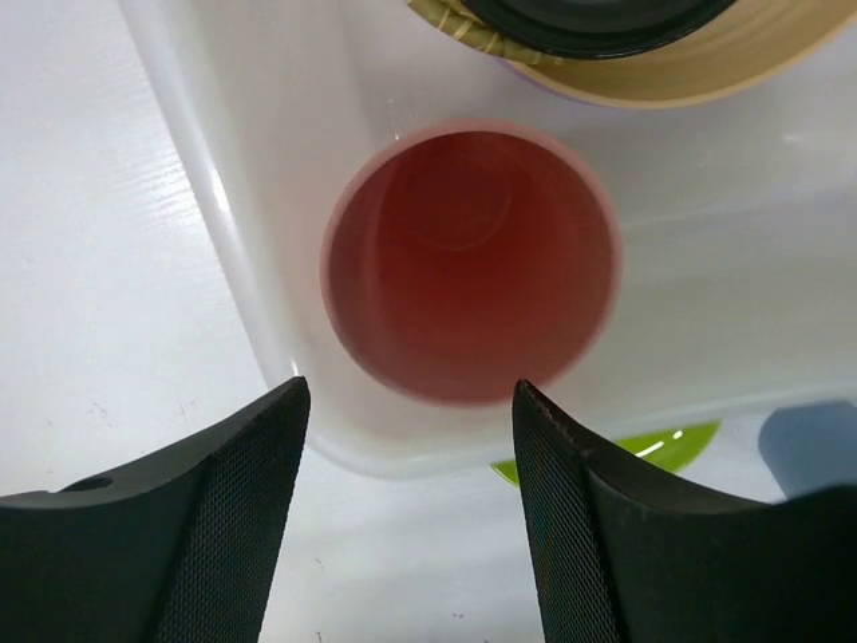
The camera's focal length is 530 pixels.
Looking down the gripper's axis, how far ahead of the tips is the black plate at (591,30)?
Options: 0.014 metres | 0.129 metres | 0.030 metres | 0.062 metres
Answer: 0.129 metres
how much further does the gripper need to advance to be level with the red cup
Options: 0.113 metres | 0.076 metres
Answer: 0.113 metres
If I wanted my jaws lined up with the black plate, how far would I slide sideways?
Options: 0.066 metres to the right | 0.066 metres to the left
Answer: 0.066 metres to the right
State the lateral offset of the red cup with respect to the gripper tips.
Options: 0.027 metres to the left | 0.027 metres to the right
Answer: 0.027 metres to the right
